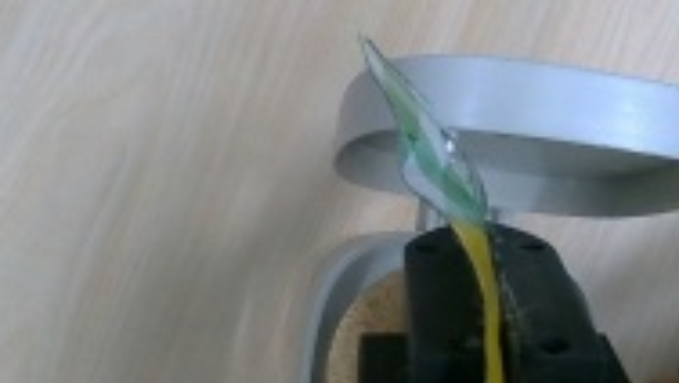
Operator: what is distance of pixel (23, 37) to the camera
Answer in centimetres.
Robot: approx. 29.2 centimetres
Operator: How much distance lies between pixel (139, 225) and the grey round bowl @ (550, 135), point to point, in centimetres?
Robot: approx. 20.2 centimetres
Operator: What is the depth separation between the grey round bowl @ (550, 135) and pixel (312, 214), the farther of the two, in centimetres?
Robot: approx. 17.6 centimetres
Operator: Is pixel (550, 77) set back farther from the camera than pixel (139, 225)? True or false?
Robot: false
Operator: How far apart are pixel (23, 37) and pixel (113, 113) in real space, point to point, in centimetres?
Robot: approx. 4.1 centimetres
